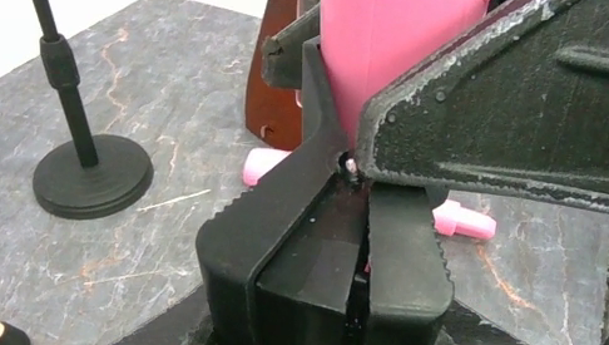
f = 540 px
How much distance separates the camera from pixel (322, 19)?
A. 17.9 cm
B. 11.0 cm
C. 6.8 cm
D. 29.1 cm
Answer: B
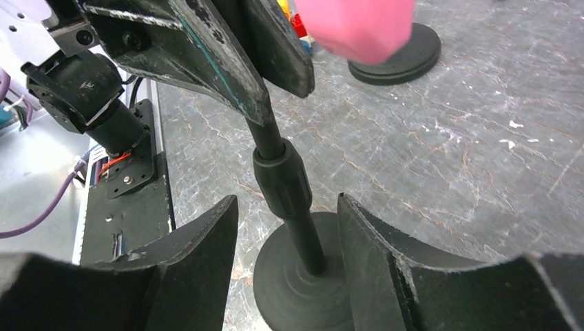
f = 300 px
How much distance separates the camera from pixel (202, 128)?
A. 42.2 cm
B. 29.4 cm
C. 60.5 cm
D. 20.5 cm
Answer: A
